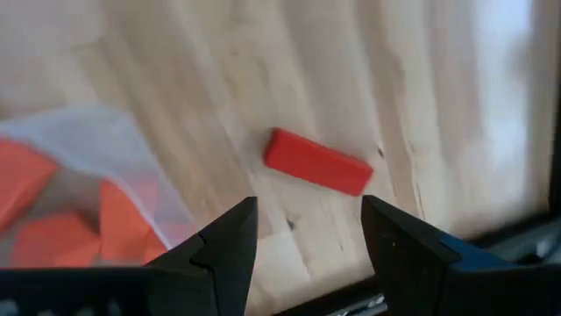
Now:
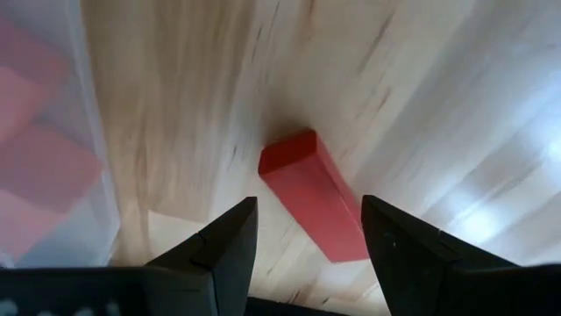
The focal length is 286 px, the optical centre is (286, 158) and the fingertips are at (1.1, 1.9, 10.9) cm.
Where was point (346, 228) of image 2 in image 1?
[346, 169]
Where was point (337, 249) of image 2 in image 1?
[349, 183]
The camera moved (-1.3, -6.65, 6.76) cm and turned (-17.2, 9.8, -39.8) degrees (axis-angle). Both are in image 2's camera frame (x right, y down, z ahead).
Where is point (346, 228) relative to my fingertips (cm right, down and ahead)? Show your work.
In image 1: (346, 169)
Lens distortion: small
With the camera's turn undone = (346, 169) rotated by (17.2, -9.8, 39.8) degrees = (308, 109)
Shift in y = 109 − 228 = -119 px
Pixels from centre = 109 − 158 = -49 px
Depth = (focal length × move down − pixels from centre × move ahead) ÷ shift = (286 × (-6.65) − (-49) × 6.76) ÷ (-119) = (-1901.9 − (-331.24)) ÷ (-119) = -1570.66 ÷ (-119) = 13.2 cm
Right of the camera = (x − centre x) × depth ÷ focal length = (346 − 286) × 13.2 ÷ 286 = 2.8 cm
Down from the camera = (y − centre y) × depth ÷ focal length = (228 − 158) × 13.2 ÷ 286 = 3.2 cm
From the fingertips = (right, down, depth) − fingertips = (2.8, 3.2, 13.2) − (1.1, 1.9, 10.9) = (1.7, 1.3, 2.3) cm
Between the fingers? no
